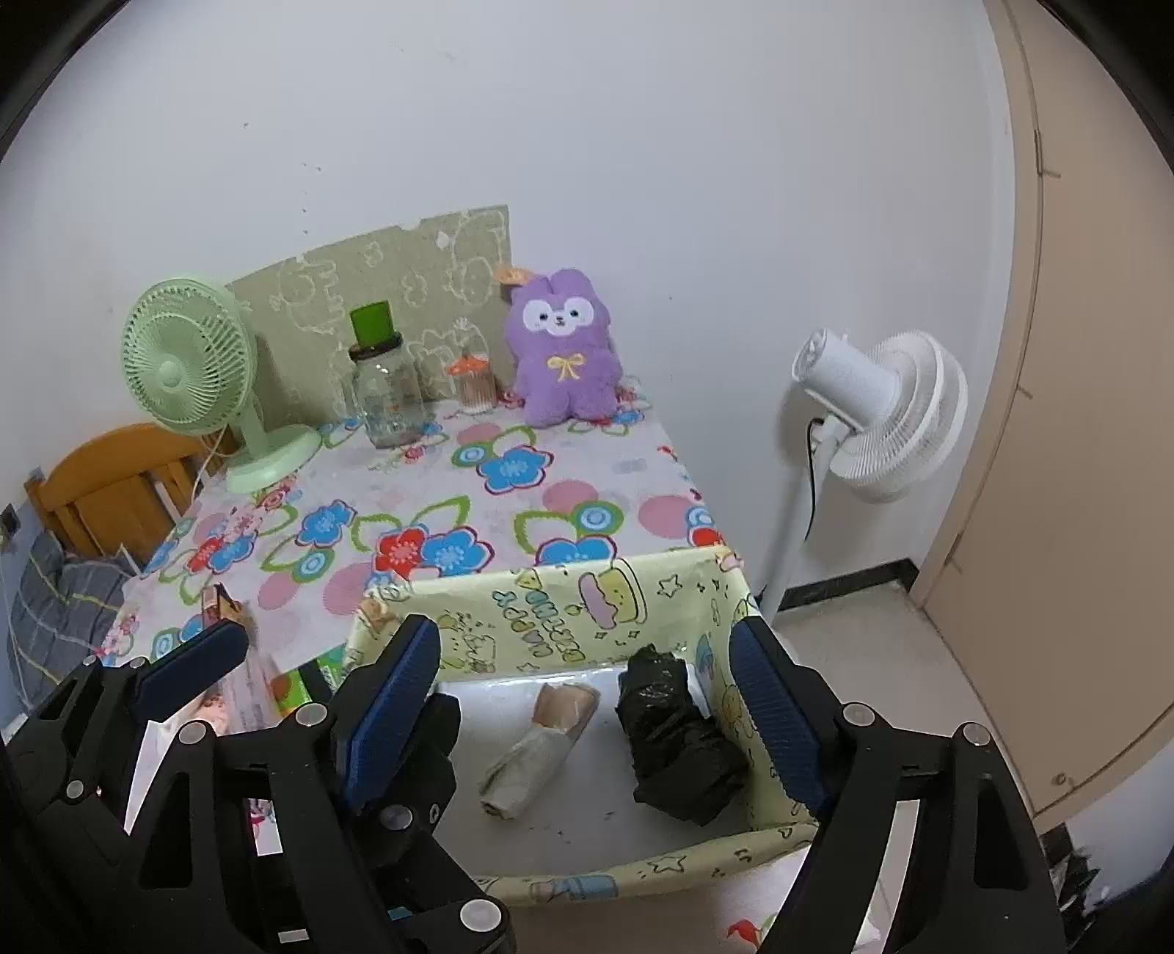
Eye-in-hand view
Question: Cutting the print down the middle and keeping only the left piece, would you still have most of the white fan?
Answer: no

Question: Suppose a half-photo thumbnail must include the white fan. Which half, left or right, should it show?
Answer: right

